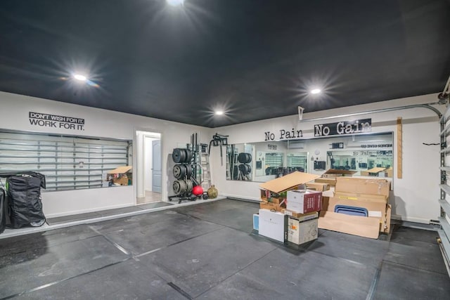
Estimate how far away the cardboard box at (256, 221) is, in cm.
414.5
